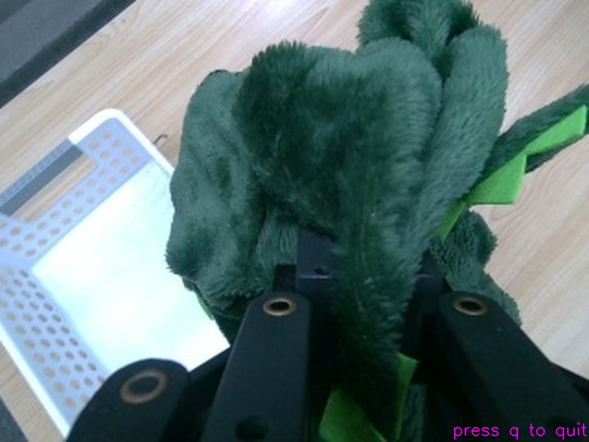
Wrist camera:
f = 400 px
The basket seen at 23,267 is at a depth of 14.7 inches.
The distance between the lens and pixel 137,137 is 12.8 inches.
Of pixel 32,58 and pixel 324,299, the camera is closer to pixel 324,299.
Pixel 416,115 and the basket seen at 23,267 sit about 16.1 inches from each other.
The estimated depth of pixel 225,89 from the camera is 5.3 inches.
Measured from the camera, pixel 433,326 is 2.9 inches away.
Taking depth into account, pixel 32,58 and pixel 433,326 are 59.9 inches apart.
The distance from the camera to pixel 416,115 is 2.8 inches.
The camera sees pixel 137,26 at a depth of 18.3 inches.
